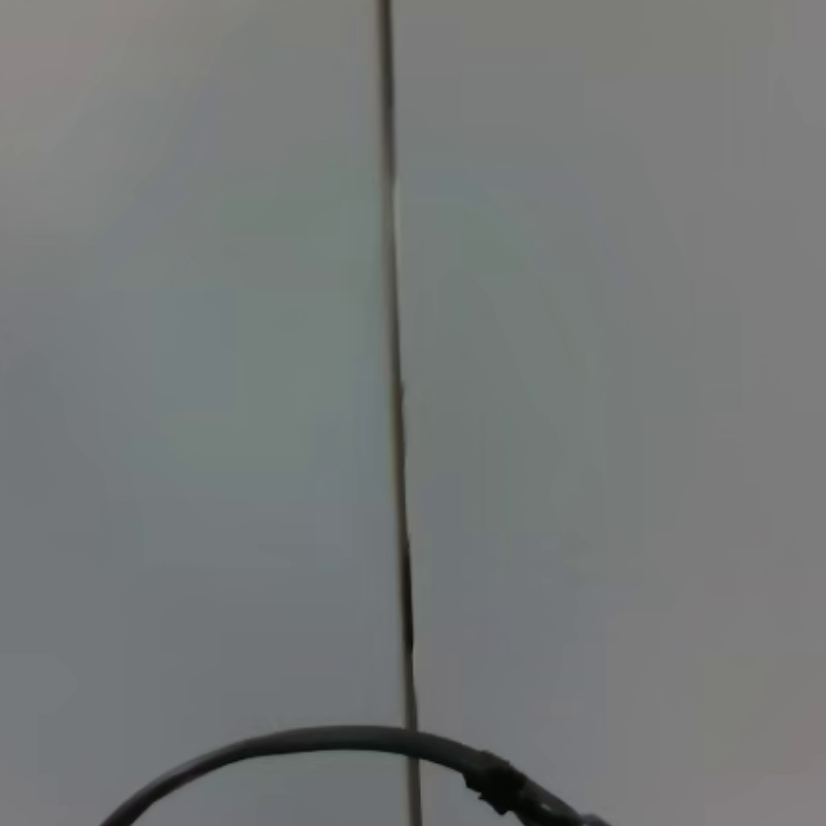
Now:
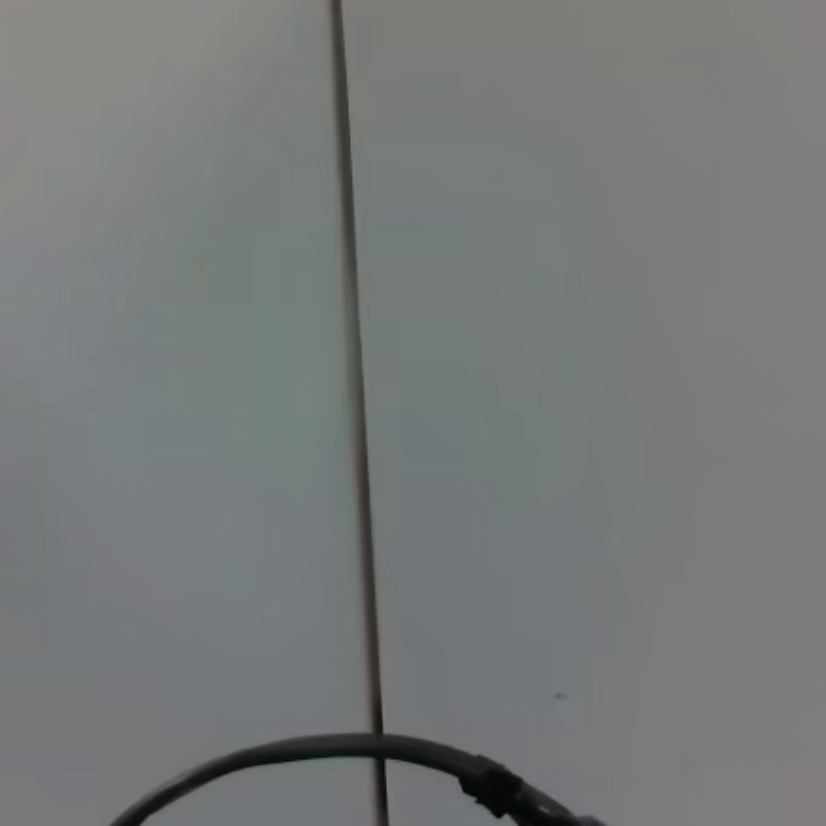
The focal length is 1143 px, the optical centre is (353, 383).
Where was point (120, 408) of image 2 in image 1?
[151, 285]
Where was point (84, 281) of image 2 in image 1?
[113, 159]
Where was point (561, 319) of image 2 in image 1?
[587, 199]
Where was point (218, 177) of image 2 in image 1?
[247, 55]
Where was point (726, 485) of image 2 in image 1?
[742, 361]
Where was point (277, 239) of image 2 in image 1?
[306, 118]
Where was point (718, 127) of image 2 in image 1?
[747, 8]
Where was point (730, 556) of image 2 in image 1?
[744, 427]
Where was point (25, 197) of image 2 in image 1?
[53, 74]
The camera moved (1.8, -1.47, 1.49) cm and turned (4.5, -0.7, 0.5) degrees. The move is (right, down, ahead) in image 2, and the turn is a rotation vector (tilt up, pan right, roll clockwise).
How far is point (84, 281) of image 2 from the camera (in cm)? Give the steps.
Same point in image 1: (113, 159)
Lens distortion: small
Corrected for the turn = (113, 159) rotated by (-4.5, 0.7, -0.5) degrees = (129, 253)
Disparity in x = 129 − 84 = 45 px
Pixels from centre = 129 − 353 = -224 px
Depth = (focal length × move right − pixels from centre × move ahead) / disparity = (1143 × 1.8 − (-224) × 1.49) / 45 = (2057.4 − (-333.76)) / 45 = 2391.16 / 45 = 53.1 cm
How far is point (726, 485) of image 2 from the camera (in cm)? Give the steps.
Same point in image 1: (742, 361)
Lens distortion: small
Corrected for the turn = (742, 361) rotated by (-4.5, 0.7, -0.5) degrees = (758, 447)
Disparity in y = 447 − 485 = -38 px
Pixels from centre = 447 − 383 = 64 px
Depth = (focal length × move down − pixels from centre × move ahead) / disparity = (1143 × (-1.47) − 64 × 1.49) / (-38) = (-1680.21 − 95.36) / (-38) = -1775.57 / (-38) = 46.7 cm
